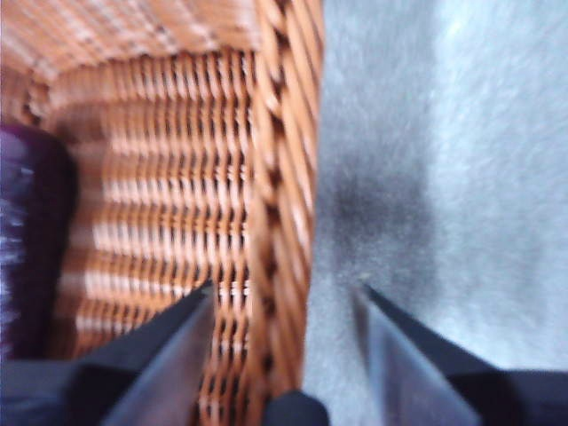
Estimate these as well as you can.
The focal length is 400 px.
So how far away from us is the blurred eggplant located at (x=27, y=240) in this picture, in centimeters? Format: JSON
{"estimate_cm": 14.9}

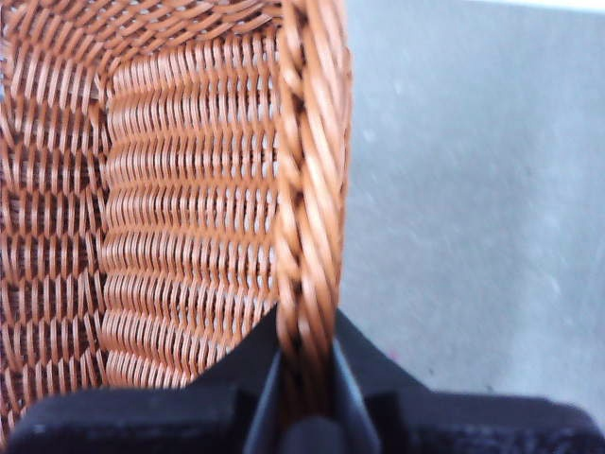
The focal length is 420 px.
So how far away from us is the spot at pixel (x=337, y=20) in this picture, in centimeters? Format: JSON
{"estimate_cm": 9.6}

